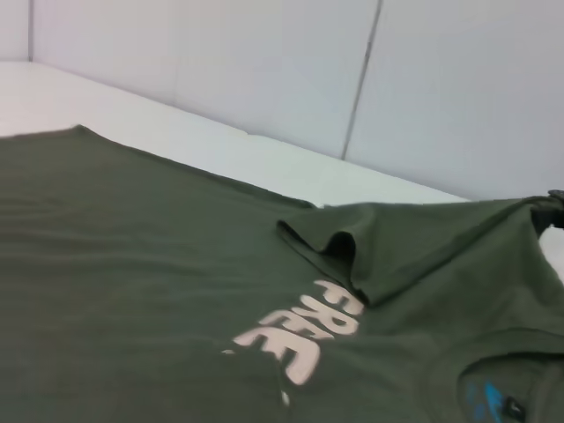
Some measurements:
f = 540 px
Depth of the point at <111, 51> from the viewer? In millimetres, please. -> 1138 mm
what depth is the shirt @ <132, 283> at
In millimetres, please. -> 413 mm
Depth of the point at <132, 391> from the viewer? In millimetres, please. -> 303 mm
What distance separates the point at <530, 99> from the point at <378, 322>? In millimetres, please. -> 545 mm
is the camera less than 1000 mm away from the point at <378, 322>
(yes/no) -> yes
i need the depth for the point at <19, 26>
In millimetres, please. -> 1194 mm
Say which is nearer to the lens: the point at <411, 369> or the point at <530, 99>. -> the point at <411, 369>
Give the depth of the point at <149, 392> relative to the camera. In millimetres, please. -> 304 mm
